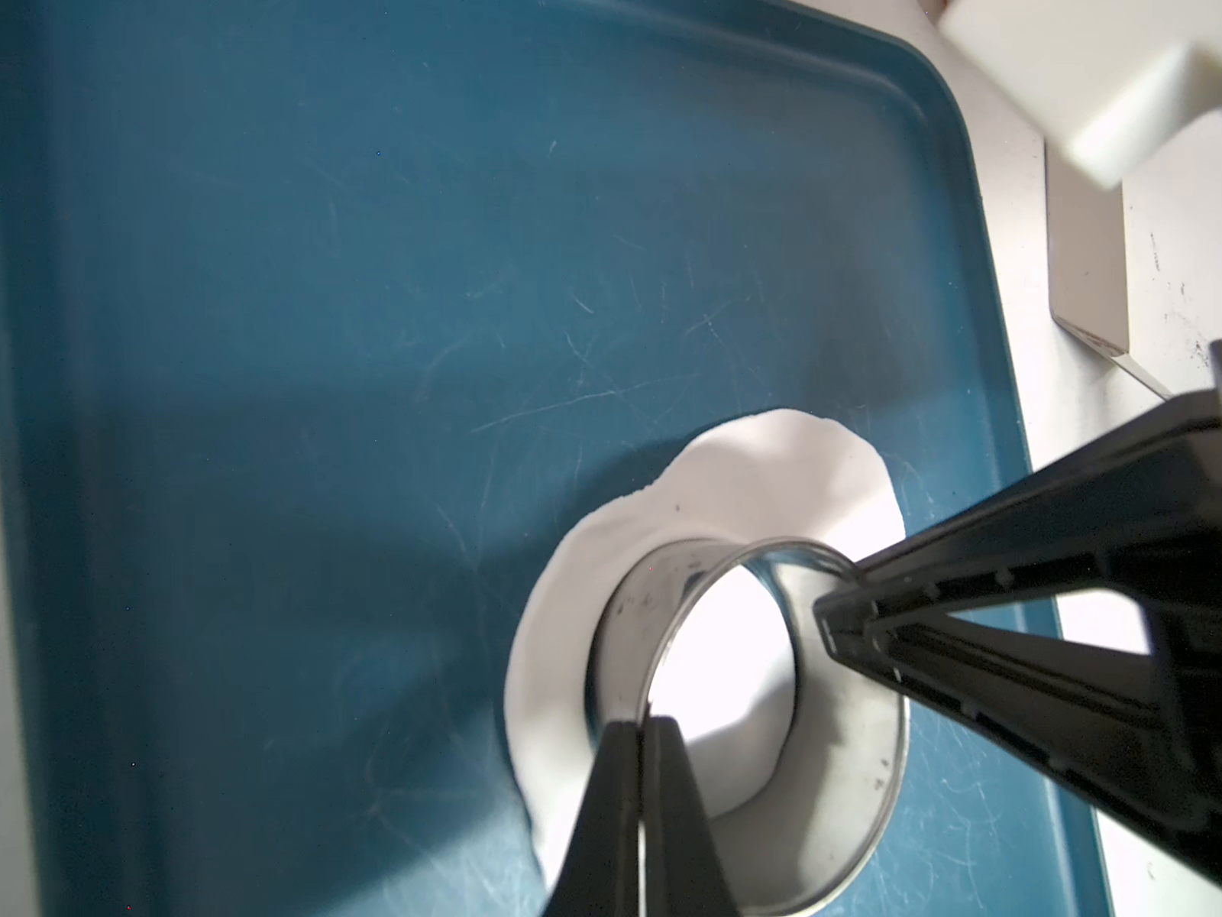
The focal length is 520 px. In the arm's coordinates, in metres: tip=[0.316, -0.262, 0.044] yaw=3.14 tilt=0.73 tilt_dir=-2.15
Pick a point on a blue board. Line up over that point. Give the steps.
Blue board: pixel (396, 262)
Going straight down, the gripper lands at: (618, 712)
Error right in the picture ≈ -0.046 m
Error up in the picture ≈ 0.089 m
Picture right, in the arm's axes = (cos(yaw), sin(yaw)) = (cos(3.14), sin(3.14)) = (-1.000, 0.002)
Picture up, in the arm's axes = (-sin(yaw), cos(yaw)) = (-0.002, -1.000)
Move = error right · picture right + error up · picture up = -0.046 · (-1.000, 0.002) + 0.089 · (-0.002, -1.000) = (0.046, -0.089) m
Target = tip + move = (0.316, -0.262) + (0.046, -0.089) = (0.362, -0.351) m
Distance to move = √(0.046² + (-0.089)²) = 0.100 m
Lined up before moving (within 0.02 m)? 0.100 ≥ 0.02, so no
